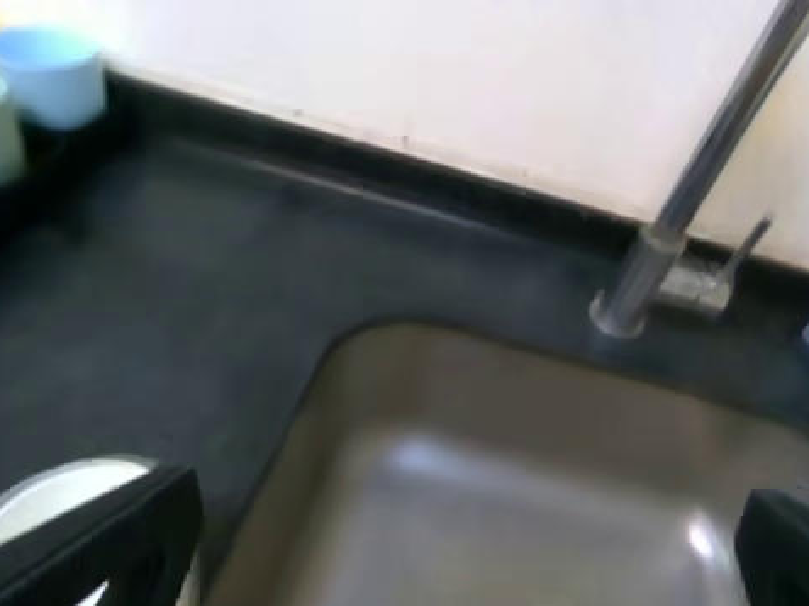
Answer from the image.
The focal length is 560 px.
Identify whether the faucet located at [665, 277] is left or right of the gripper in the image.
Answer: right
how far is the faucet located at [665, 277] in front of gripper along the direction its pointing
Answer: 30.7 centimeters
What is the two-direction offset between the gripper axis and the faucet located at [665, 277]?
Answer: right 13.9 centimeters, then down 9.7 centimeters
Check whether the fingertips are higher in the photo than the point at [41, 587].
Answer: yes
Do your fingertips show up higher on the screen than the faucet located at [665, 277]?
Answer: no
